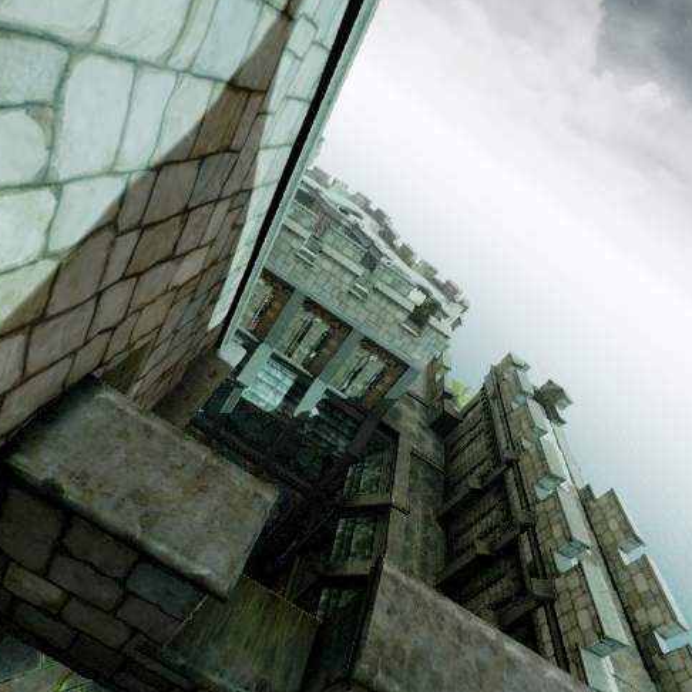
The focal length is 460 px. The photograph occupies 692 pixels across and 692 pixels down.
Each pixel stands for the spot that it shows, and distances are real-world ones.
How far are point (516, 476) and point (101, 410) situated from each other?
1795 centimetres

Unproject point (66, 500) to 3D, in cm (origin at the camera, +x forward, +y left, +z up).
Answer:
(202, 131, -73)

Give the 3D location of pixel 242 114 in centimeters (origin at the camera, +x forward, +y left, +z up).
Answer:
(242, 54, 119)

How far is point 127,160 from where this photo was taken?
1.66 metres

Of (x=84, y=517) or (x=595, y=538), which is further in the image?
(x=595, y=538)

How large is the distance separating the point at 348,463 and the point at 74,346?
21.4 meters

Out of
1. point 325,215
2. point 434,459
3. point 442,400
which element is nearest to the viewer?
point 434,459

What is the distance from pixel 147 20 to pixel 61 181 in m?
0.54

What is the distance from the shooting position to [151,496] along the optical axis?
2.22 metres

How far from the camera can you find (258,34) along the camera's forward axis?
2.08 m

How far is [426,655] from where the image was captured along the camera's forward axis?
95.5 inches

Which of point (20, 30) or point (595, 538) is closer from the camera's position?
point (20, 30)

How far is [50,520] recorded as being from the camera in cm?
215

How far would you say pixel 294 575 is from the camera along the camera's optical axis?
19.9 metres

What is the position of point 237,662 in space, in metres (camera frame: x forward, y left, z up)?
(2.63, 0.67, -1.94)

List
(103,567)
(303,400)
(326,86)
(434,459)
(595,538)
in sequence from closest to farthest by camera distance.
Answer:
(103,567)
(326,86)
(595,538)
(303,400)
(434,459)

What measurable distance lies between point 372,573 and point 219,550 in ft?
3.22

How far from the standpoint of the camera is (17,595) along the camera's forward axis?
8.22ft

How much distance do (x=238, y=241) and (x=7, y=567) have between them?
9.19 ft

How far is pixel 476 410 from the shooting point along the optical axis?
25.4 metres

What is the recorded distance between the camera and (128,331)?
2.71 meters

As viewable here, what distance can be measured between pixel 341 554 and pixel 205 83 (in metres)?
18.3
